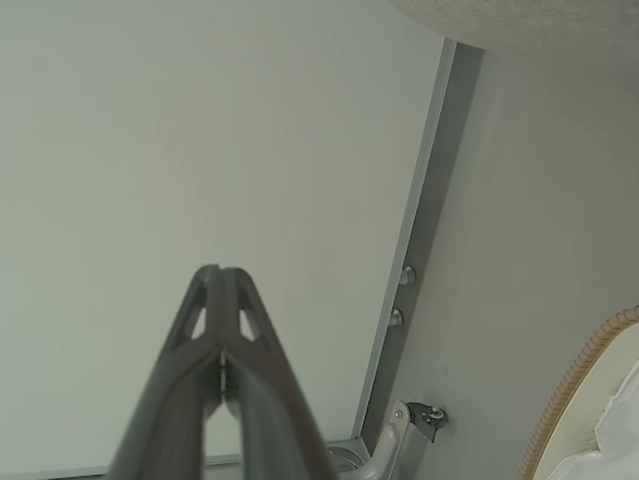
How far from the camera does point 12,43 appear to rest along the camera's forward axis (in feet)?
1.65

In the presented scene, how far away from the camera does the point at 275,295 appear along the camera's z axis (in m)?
0.81

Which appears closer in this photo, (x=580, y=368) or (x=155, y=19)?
(x=580, y=368)

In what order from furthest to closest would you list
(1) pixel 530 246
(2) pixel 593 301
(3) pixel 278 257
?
1. (3) pixel 278 257
2. (1) pixel 530 246
3. (2) pixel 593 301

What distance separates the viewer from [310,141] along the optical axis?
2.298ft

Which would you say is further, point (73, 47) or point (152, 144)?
point (152, 144)

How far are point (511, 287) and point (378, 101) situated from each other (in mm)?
320

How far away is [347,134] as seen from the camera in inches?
28.22

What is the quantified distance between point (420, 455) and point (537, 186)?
0.56m

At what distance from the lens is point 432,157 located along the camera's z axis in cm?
87.4

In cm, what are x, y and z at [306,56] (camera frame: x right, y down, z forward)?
(-1.8, -25.0, 64.4)

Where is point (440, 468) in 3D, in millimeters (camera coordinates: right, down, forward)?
(208, 404, 884)

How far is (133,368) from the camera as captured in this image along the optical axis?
78.0 cm

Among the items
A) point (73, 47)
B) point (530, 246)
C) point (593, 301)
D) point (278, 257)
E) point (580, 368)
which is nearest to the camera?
point (580, 368)

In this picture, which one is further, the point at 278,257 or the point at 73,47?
the point at 278,257

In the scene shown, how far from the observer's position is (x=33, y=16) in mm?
500

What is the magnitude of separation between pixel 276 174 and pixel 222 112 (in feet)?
0.41

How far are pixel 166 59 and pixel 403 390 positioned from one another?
77.2 cm

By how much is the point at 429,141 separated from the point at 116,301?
55.6 cm

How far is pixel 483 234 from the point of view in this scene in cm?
76.5

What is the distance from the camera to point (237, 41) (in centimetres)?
60.3

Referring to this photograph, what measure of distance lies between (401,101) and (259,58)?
0.732 feet

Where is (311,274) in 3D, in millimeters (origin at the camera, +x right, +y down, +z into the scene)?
(-14, 60, 813)
